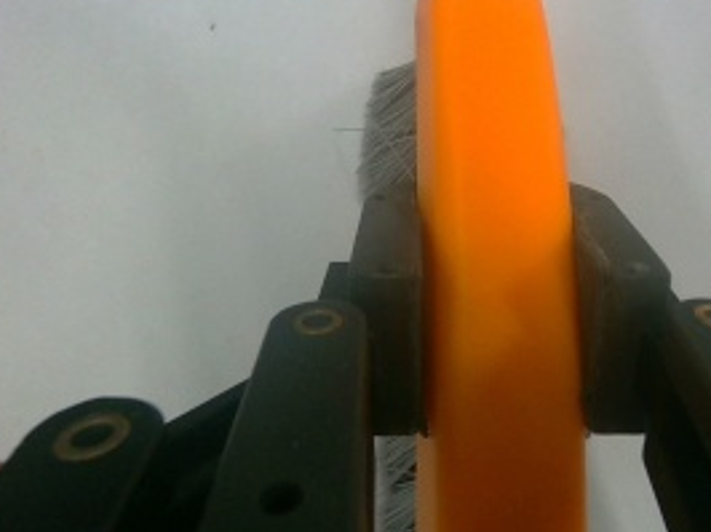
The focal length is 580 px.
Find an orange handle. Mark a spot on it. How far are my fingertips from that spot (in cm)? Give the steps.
Where the fingertips would meet: pixel (486, 271), depth ~ 11.2 cm
Orange handle: pixel (501, 498), depth ~ 7.8 cm
Ahead = object depth - fingertip depth = 7.8 - 11.2 = -3.4 cm
Right of the fingertips ~ -0.1 cm
Down from the fingertips ~ 2.9 cm
Straight-line distance = sqrt(ahead**2 + right**2 + down**2) = sqrt((-3.4)**2 + (-0.1)**2 + 2.9**2) = 4.5 cm
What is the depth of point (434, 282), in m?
0.08
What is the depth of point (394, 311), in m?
0.08
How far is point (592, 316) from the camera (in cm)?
7.8
